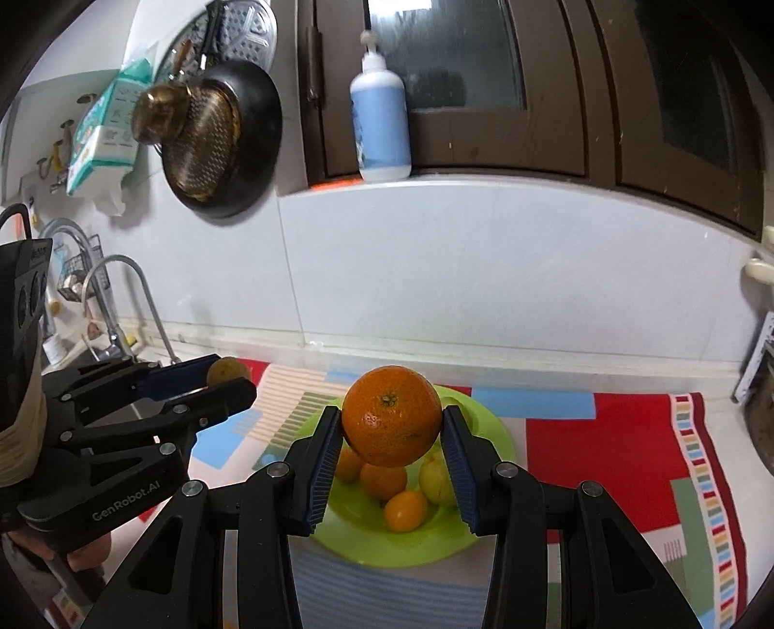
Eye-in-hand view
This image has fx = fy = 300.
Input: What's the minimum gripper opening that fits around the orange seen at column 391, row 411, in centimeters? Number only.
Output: 3.8
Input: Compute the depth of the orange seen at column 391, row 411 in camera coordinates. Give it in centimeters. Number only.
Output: 10.2
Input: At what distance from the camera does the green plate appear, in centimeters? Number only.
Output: 20.4
